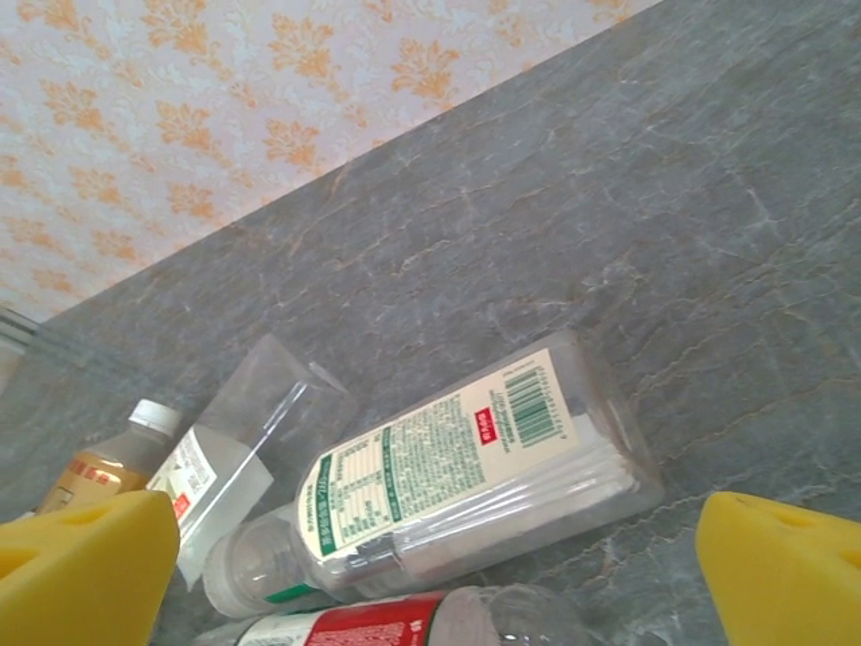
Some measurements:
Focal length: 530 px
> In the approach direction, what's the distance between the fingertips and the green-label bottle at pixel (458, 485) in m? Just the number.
0.064
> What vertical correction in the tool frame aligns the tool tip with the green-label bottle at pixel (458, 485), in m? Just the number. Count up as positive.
-0.054
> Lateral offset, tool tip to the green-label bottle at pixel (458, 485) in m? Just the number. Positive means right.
0.007
